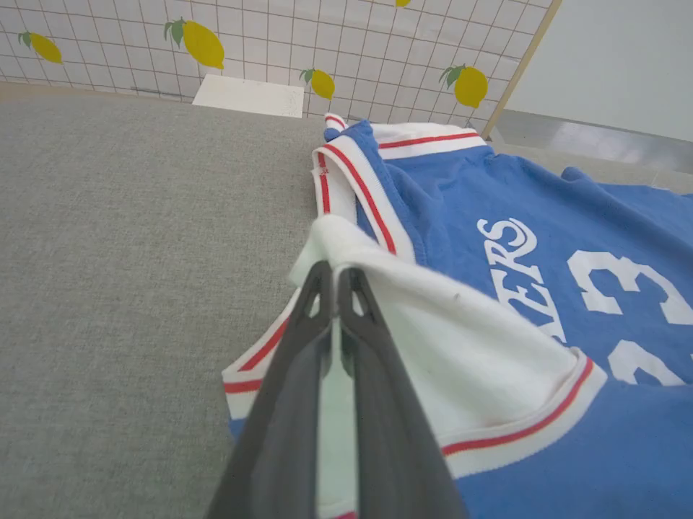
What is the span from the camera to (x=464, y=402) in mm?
139

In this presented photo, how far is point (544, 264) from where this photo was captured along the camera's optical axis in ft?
0.823

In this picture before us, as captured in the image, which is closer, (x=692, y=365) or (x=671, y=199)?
(x=692, y=365)

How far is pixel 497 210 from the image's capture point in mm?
277

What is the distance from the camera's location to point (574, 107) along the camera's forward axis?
3.483 ft

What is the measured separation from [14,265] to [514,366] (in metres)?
0.265

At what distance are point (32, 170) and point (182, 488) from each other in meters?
0.249

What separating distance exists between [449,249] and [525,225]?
86 millimetres

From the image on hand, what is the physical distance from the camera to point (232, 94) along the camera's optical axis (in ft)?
2.373

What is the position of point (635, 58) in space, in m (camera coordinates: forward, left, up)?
(0.951, -0.785, 0.546)

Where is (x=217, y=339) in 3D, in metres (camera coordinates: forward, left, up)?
(0.183, 0.068, -0.042)

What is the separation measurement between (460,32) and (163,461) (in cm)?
84.8

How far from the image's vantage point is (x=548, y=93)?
3.353 feet

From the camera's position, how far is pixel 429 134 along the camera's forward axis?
290 mm

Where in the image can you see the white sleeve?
[439,316]

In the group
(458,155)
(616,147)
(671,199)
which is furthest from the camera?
(616,147)

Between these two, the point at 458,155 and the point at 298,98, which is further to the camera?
the point at 298,98

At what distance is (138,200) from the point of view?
0.230 meters
